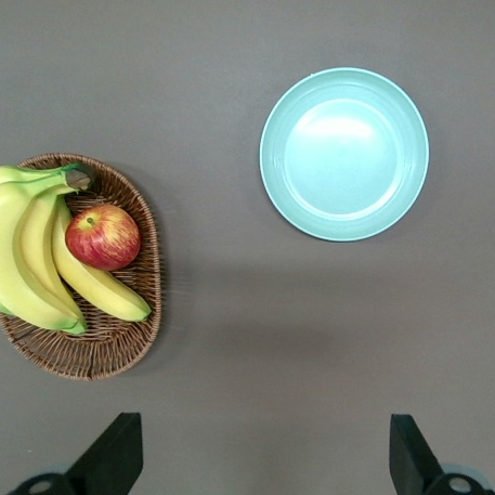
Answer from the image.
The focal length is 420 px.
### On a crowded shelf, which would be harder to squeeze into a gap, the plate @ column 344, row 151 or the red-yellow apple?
the plate

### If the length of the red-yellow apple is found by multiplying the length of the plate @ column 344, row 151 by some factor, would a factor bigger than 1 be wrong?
yes

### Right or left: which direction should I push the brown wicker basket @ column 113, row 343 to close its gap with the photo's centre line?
right

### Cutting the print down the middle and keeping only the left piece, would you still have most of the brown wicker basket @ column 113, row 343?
yes

